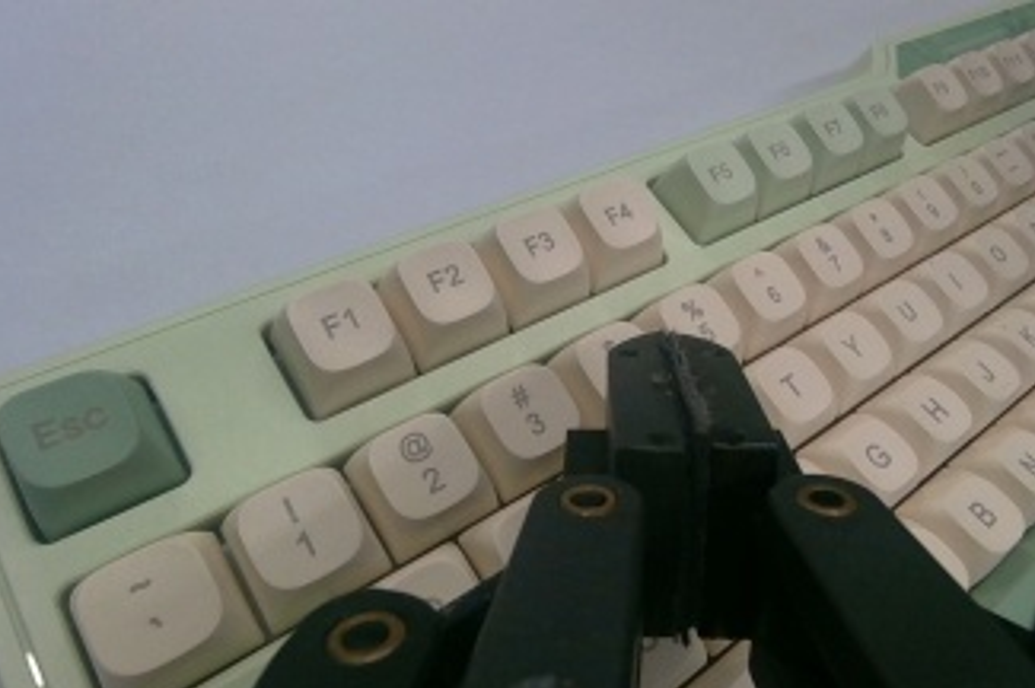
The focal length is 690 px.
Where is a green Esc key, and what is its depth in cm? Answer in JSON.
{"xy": [93, 457], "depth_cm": 9.0}
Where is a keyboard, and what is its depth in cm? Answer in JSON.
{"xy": [950, 243], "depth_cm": 16.7}
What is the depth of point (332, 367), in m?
0.105
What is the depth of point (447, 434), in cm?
10.4
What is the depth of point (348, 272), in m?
0.122
